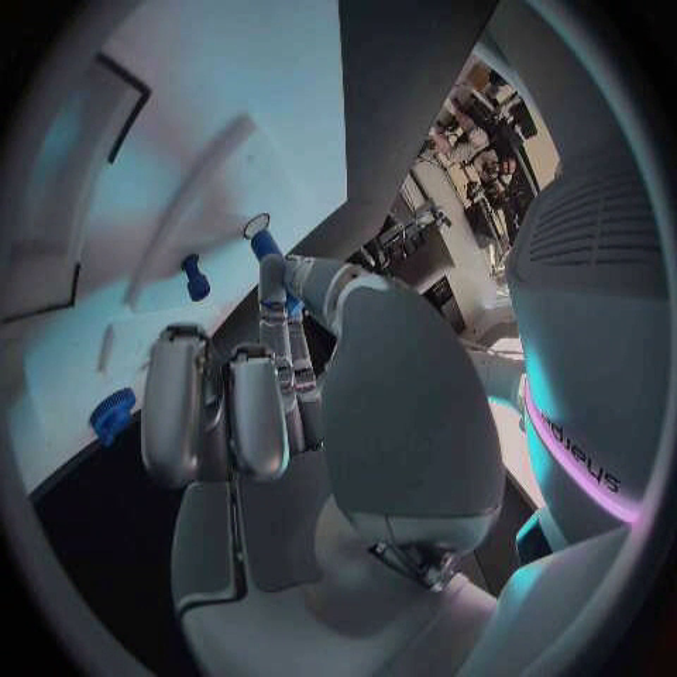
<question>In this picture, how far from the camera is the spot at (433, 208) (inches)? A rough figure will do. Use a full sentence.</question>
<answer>Relative to the camera, the spot at (433, 208) sits at a depth of 46 in.</answer>
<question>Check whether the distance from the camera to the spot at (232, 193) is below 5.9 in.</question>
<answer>Yep.</answer>
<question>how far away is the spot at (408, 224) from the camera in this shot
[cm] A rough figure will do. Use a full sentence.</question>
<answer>The spot at (408, 224) is at a depth of 123 cm.</answer>
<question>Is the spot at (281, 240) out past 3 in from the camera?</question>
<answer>Yep.</answer>
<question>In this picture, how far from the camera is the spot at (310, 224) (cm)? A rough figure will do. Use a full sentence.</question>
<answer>The camera is separated from the spot at (310, 224) by 20 cm.</answer>
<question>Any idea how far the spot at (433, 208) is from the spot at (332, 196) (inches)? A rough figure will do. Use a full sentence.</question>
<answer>The segment joining the spot at (433, 208) and the spot at (332, 196) has a length of 54 in.</answer>
